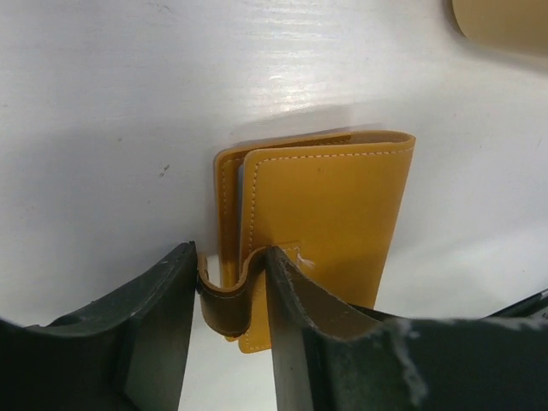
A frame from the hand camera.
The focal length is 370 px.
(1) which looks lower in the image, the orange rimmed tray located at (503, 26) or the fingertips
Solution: the fingertips
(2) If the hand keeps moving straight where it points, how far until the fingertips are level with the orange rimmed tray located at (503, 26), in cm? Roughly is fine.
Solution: 6 cm
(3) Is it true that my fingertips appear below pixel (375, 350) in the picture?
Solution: no
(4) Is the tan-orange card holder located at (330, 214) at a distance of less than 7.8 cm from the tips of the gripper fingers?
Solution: yes
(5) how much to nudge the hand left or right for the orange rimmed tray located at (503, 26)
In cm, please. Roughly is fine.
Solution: right: 10 cm
